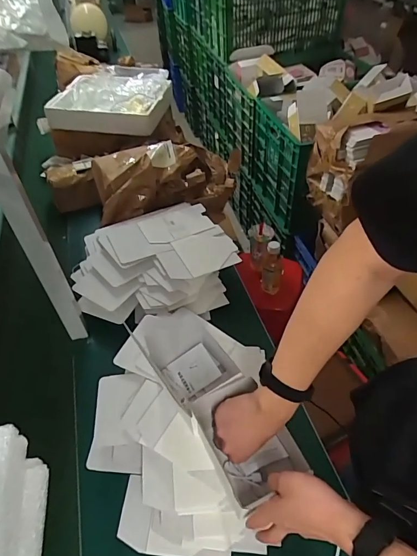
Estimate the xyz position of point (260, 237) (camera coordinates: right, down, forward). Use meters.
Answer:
(0.180, -0.140, 1.300)

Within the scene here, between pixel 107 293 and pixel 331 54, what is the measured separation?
2.035 meters

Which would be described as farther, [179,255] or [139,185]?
[139,185]

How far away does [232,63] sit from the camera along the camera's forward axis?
6.429ft

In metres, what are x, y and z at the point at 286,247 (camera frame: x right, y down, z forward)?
(0.347, -0.135, 1.668)

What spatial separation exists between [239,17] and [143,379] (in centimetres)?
197.1

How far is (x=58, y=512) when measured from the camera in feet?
2.367

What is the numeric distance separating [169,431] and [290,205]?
43.66 inches

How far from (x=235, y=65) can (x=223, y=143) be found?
50.3 cm

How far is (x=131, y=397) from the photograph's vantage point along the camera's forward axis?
708 mm

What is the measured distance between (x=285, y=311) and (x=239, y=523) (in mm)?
817

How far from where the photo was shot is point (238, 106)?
1.908 meters

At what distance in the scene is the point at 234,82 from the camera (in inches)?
74.38

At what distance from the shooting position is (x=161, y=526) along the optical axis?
59.3cm

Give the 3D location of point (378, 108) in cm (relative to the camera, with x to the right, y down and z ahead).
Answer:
(57.7, -57.4, 128.4)

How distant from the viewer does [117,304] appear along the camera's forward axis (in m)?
0.865

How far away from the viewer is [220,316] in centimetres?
89.2

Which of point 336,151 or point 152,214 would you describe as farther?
point 336,151

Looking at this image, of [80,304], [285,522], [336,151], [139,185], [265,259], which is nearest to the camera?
[285,522]

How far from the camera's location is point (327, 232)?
1348mm

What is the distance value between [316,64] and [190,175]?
58.03 inches

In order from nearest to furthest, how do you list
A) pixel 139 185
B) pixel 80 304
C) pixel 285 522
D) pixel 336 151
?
pixel 285 522 < pixel 80 304 < pixel 139 185 < pixel 336 151
